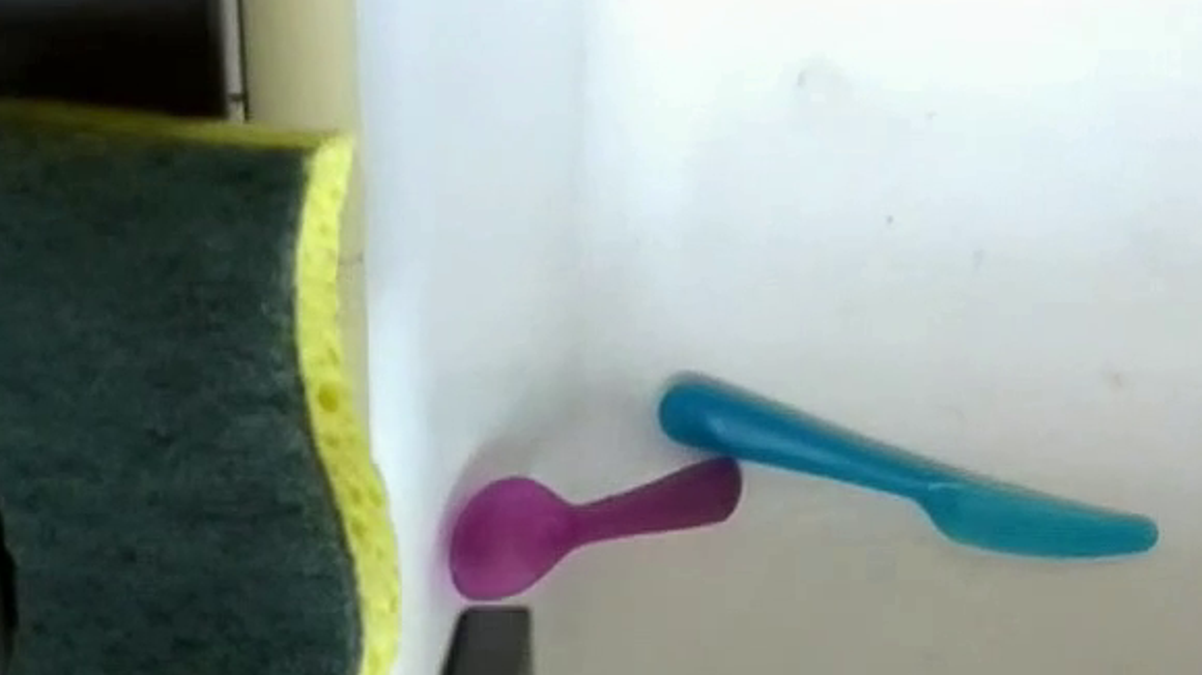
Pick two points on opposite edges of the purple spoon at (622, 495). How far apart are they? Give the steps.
True span ≈ 10.1 cm
Edge pixels: (451, 557), (728, 458)
Span in pixels = sqrt((728 - 451)^2 + (557 - 458)^2) = 294 px
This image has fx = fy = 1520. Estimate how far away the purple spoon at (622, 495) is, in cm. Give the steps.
Depth = focal length * true span / span in pixels = 1520 * 10.1 / 294 = 52.2 cm
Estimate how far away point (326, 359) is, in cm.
26.1
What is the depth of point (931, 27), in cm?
46.0
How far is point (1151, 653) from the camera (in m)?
0.524
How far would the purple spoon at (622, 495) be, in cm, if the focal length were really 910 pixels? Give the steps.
Depth = focal length * true span / span in pixels = 910 * 10.1 / 294 = 31.3 cm
